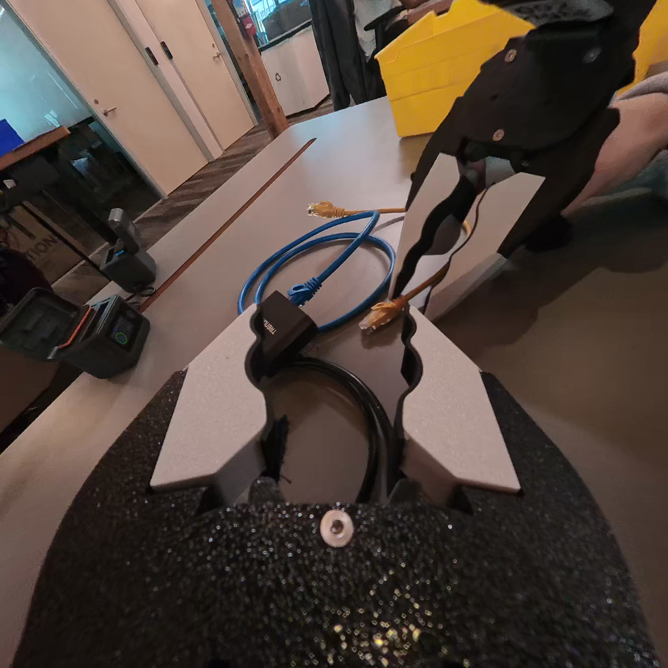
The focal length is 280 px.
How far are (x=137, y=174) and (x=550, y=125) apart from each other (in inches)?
175.50

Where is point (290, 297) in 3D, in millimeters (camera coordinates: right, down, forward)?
(-34, -29, 218)

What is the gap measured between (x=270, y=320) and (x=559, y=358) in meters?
0.182

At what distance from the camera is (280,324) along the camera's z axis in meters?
0.201

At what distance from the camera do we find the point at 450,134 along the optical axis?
17.9 cm

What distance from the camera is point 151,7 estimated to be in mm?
3147

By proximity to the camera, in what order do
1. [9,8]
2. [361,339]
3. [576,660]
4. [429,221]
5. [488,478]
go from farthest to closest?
1. [9,8]
2. [361,339]
3. [429,221]
4. [488,478]
5. [576,660]

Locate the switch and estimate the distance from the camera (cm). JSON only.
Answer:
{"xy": [286, 326], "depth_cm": 19.8}

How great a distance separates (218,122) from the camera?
400.7 cm

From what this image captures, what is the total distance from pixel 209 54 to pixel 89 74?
5.510ft

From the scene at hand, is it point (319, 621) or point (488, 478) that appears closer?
point (319, 621)

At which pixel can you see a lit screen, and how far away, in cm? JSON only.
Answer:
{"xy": [120, 336], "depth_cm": 28.6}

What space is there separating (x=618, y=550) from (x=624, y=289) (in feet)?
0.607

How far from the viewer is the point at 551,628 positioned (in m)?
0.040

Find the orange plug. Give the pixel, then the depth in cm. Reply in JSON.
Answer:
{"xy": [379, 315], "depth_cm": 21.1}

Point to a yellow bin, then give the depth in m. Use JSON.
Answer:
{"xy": [434, 72], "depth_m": 0.349}

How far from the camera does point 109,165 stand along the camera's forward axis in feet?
10.276

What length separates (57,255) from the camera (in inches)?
115.15

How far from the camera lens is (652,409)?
0.130 m

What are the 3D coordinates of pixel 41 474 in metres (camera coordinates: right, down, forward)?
(-0.252, 0.121, 0.242)

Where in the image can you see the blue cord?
(322,238)

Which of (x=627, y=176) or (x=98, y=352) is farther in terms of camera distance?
(x=98, y=352)
